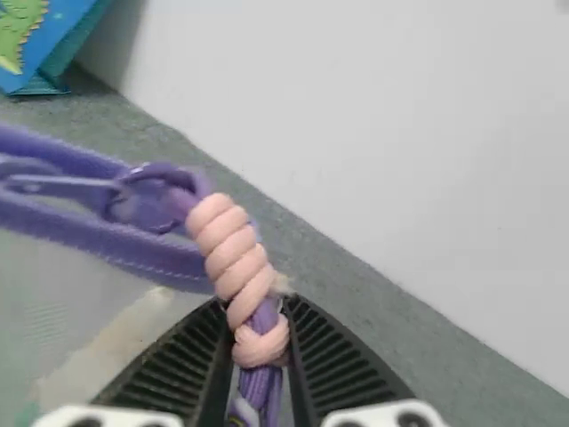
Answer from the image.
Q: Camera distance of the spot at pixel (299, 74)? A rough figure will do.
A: 0.46 meters
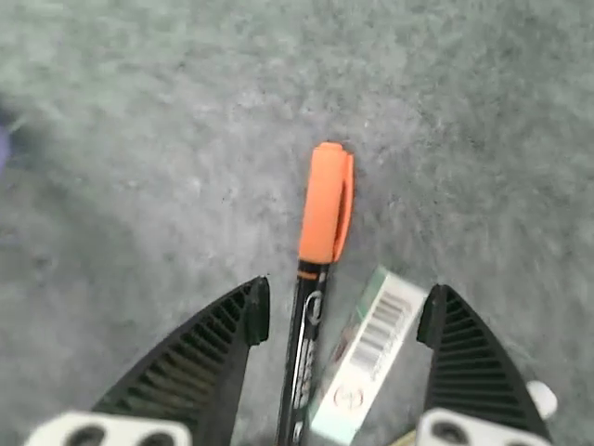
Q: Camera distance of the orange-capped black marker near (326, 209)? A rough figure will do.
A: 0.14 meters
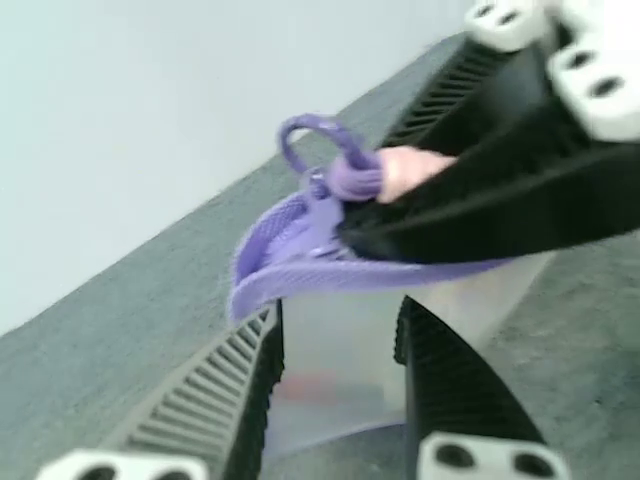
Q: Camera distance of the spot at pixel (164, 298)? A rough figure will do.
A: 0.47 meters
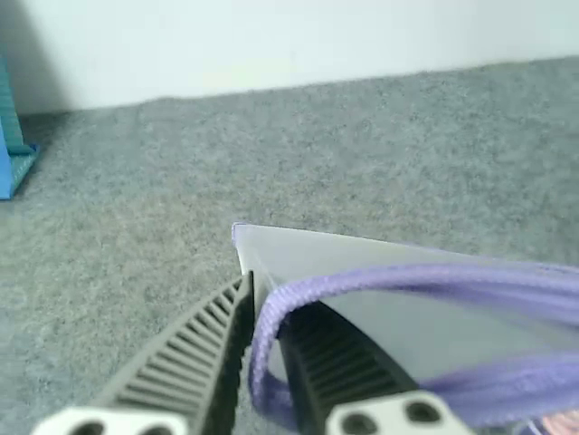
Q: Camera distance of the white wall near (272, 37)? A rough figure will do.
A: 0.46 meters
